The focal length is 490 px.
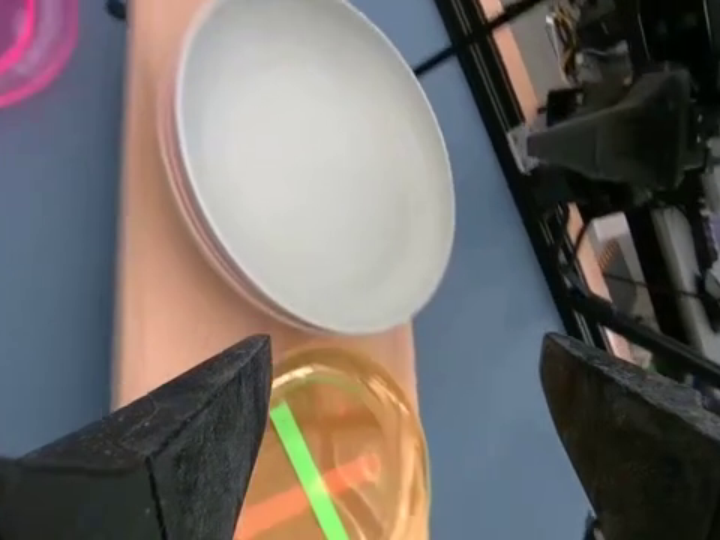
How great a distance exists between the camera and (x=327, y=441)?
0.277m

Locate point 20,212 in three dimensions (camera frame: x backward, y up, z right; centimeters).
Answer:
(-23.6, 2.8, -16.4)

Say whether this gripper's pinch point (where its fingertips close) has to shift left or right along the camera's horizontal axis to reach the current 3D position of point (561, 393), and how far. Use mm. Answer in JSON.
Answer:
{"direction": "right", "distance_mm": 28}

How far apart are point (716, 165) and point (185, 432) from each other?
288mm

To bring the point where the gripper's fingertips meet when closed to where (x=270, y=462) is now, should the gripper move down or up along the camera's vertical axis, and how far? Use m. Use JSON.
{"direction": "down", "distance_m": 0.080}

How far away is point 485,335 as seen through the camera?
0.490m

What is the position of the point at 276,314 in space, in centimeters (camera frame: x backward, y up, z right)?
(-23.2, -2.1, -3.9)

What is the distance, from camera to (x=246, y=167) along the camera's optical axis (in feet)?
0.801

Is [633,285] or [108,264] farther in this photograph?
[633,285]

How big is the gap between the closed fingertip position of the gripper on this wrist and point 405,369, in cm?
23.1

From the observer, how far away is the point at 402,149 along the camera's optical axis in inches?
12.52

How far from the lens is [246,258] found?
22.7cm

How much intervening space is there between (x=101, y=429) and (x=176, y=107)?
0.167 metres

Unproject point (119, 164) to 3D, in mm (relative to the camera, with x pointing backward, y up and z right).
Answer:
(-275, 59, -135)

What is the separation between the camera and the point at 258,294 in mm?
221

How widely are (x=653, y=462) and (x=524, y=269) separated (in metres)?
0.524

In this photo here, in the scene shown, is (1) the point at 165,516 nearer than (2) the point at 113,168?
Yes

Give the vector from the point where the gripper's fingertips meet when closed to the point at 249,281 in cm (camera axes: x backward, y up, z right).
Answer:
(-10.6, 1.5, -6.1)

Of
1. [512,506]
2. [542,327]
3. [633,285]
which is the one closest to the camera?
[512,506]

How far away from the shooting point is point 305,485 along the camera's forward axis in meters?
0.261

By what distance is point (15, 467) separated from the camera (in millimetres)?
39

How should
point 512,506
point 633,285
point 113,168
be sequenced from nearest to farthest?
point 113,168 < point 512,506 < point 633,285

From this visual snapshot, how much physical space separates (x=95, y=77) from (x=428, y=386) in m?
0.327

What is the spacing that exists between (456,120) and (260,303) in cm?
38.3

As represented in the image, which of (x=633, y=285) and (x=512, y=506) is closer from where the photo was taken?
(x=512, y=506)

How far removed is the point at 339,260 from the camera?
27.5 cm

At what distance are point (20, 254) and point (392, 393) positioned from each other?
221mm
